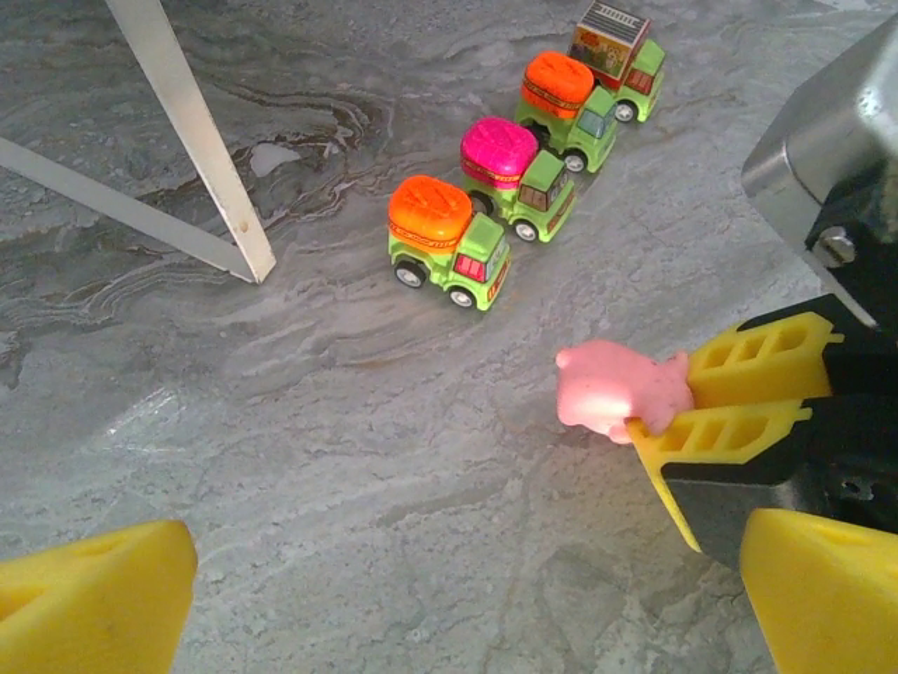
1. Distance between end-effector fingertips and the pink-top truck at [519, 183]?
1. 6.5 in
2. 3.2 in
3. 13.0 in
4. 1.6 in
1
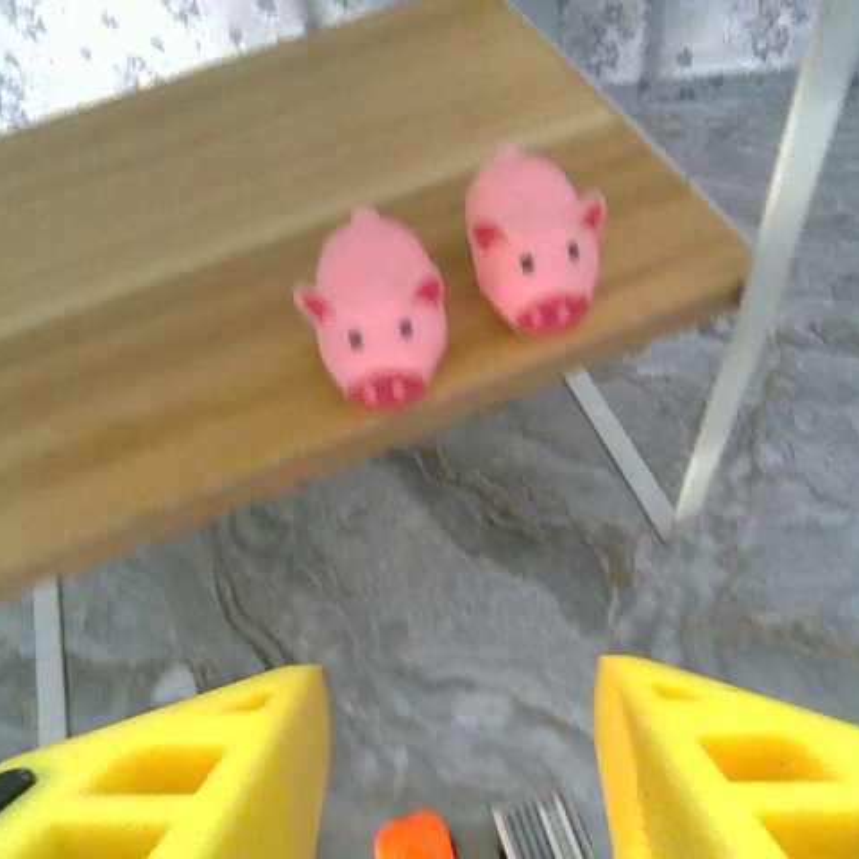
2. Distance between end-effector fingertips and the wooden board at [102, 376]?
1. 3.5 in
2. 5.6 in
2
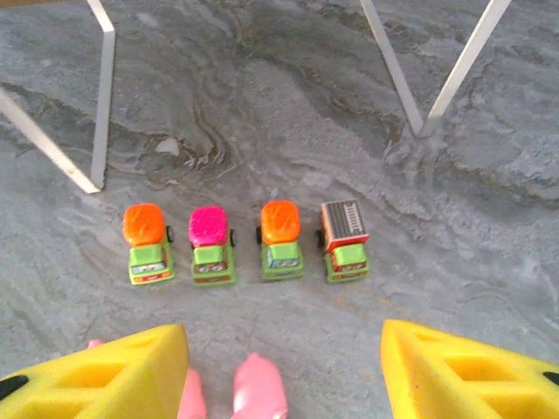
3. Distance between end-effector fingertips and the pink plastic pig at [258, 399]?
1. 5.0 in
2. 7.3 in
1
